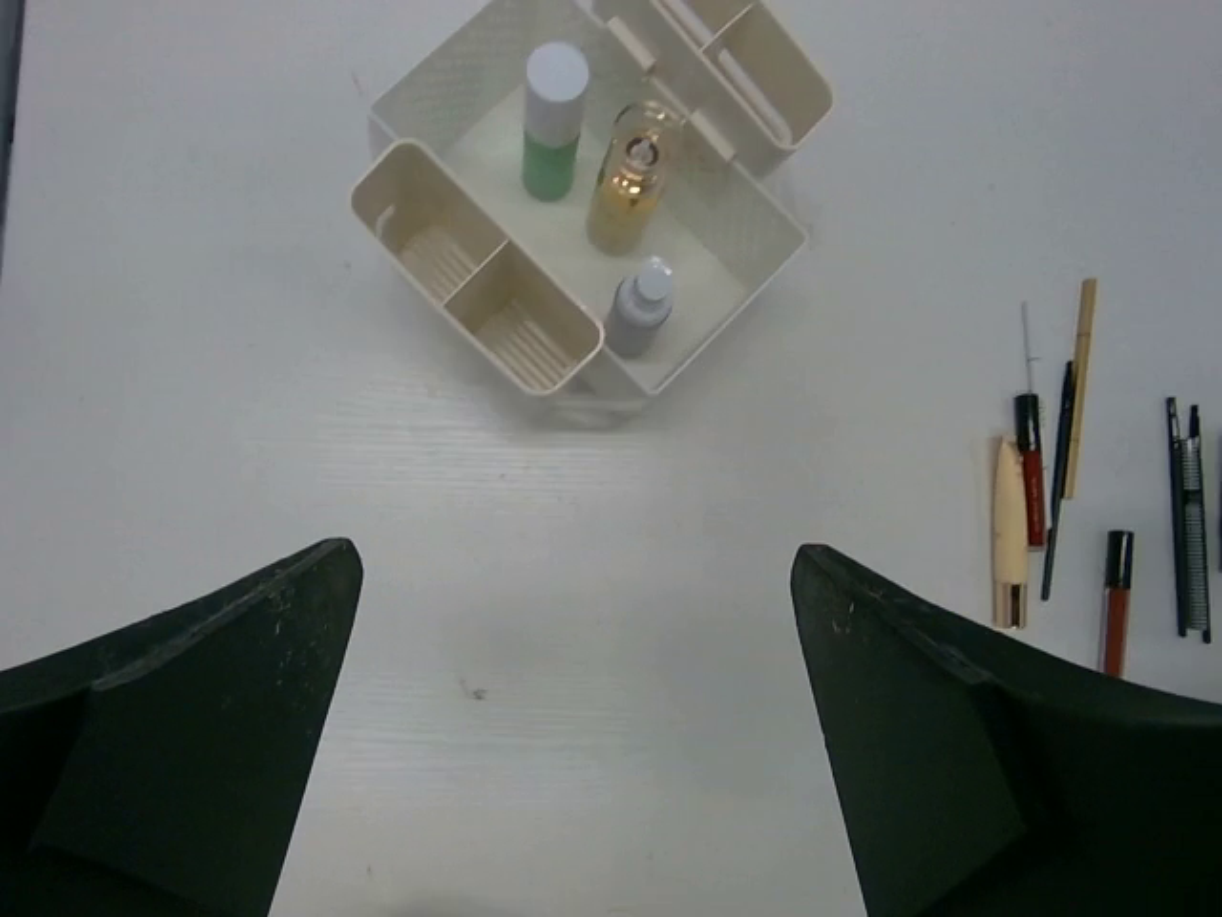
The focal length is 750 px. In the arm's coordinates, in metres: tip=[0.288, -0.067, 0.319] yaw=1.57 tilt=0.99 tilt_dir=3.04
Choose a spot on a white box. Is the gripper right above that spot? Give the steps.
White box: pixel (715, 258)
Going straight down, the gripper lands at: (523, 548)
Error right in the image ≈ 0.118 m
Error up in the image ≈ 0.183 m
Image right, in the arm's axes = (cos(yaw), sin(yaw)) = (cos(1.57), sin(1.57)) = (0.001, 1.000)
Image up, in the arm's axes = (-sin(yaw), cos(yaw)) = (-1.000, 0.001)
Move = error right × image right + error up × image up = 0.118 × (0.001, 1.000) + 0.183 × (-1.000, 0.001) = (-0.183, 0.118) m
Goal = tip + move = (0.288, -0.067) + (-0.183, 0.118) = (0.105, 0.051) m
Distance to move = √((-0.183)² + 0.118²) = 0.218 m
Lined up (within 0.02 m)? 0.218 ≥ 0.02, so no
